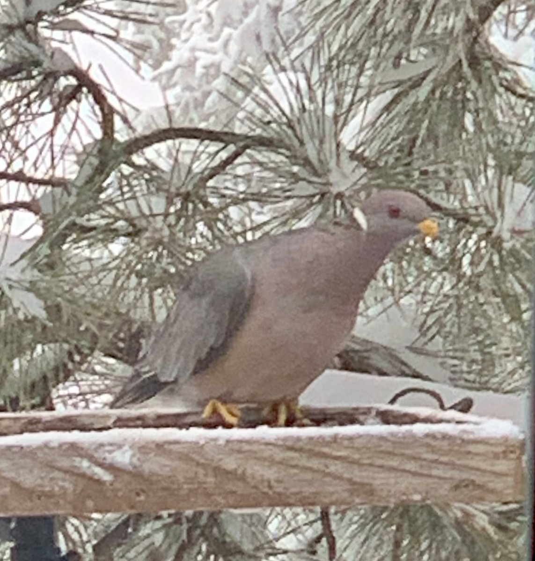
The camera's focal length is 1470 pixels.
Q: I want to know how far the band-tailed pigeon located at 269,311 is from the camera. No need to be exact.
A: approx. 1.3 m
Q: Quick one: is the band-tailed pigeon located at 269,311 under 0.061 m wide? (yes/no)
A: no
